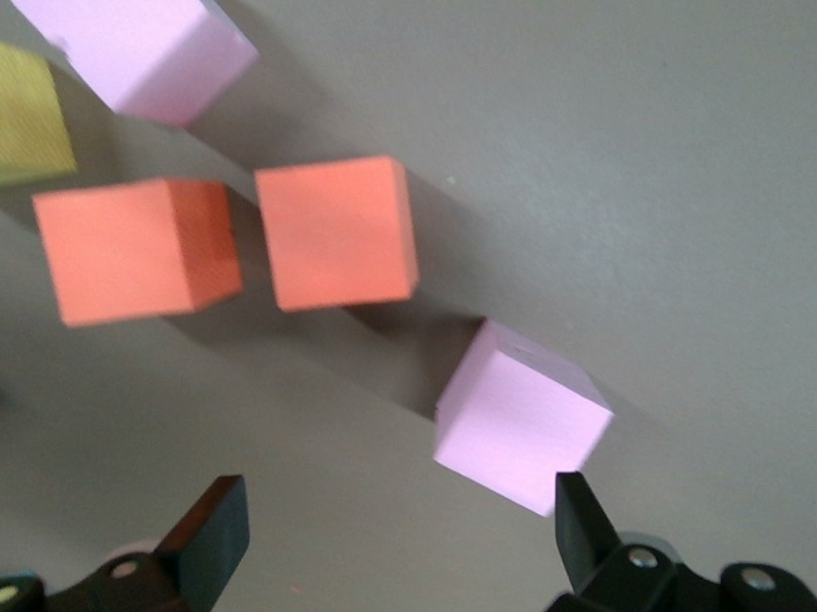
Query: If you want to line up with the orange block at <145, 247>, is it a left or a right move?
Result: It's left for the orange block at <145, 247>.
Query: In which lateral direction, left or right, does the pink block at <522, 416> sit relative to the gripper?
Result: Right!
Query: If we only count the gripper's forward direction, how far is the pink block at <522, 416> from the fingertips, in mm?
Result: 72 millimeters more.
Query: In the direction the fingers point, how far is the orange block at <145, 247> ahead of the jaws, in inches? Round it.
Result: Approximately 3 inches.
